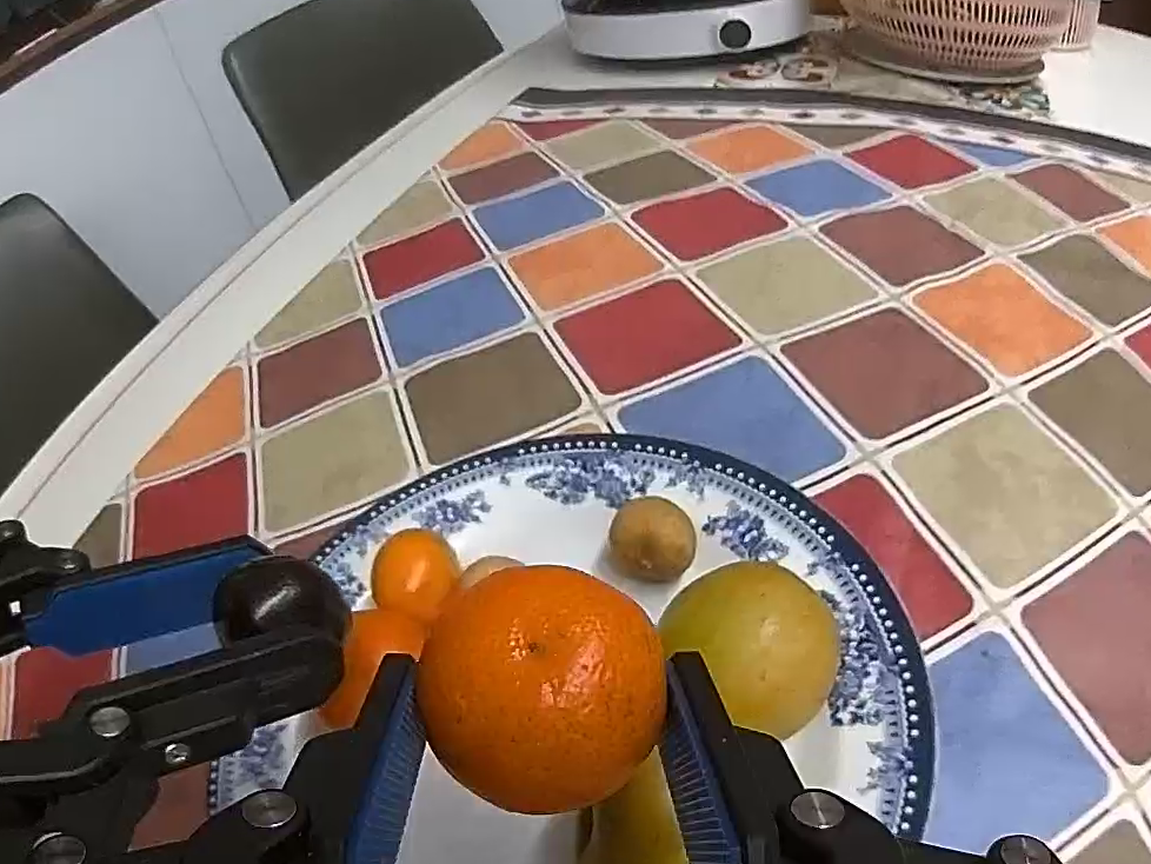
### If the robot pushed the large orange located at (545, 686) sideways toward the dark purple fruit located at (280, 598), would it push to the left or right, as seen by the camera?
left

### Would pulling the dark purple fruit located at (280, 598) toward the large orange located at (545, 686) mean dragging it to the left in the image?
no

### What sign is the plate located at (884, 610)'s horizontal offset from centre if rightward counts as positive, positive or negative?
positive

